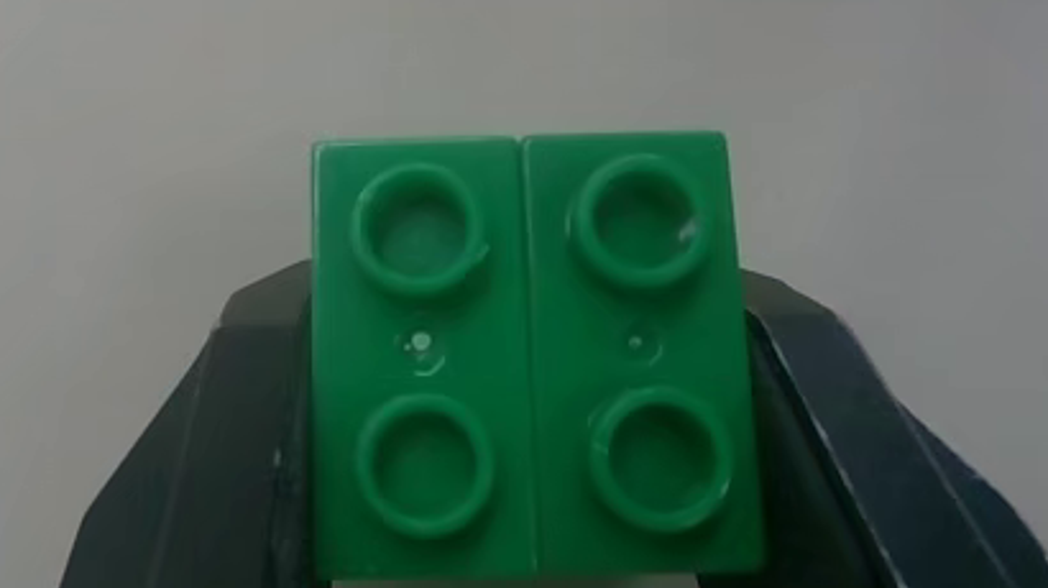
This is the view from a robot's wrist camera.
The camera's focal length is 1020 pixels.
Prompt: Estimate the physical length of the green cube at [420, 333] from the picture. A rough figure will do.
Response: 3cm

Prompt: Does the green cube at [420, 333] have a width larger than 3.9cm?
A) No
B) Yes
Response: A

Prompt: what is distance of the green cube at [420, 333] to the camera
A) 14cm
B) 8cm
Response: B

